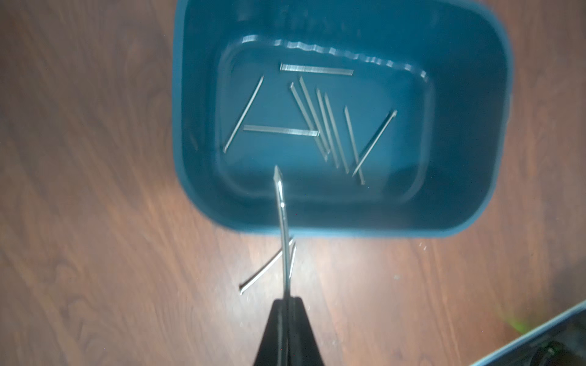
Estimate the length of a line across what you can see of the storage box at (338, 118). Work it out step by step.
Physical span ≈ 24.3 cm
Edge pixels: (172, 118), (507, 118)
Span in the image = 507 − 172 = 335 px
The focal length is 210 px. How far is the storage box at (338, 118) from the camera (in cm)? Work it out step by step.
Depth = focal length × physical span / span in the image = 210 × 24.3 / 335 = 15.2 cm
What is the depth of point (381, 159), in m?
0.211
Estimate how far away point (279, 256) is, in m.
0.211
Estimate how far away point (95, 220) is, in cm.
18.1
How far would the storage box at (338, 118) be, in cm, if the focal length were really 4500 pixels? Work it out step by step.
Depth = focal length × physical span / span in the image = 4500 × 24.3 / 335 = 326.4 cm
